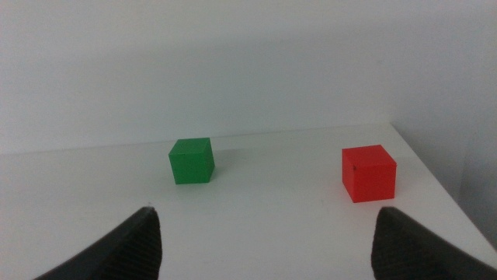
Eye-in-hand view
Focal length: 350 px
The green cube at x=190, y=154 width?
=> 66 millimeters
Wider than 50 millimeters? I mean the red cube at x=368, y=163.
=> Yes
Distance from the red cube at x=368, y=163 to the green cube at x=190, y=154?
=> 238 millimeters
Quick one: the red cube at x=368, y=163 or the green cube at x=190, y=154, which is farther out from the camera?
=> The green cube
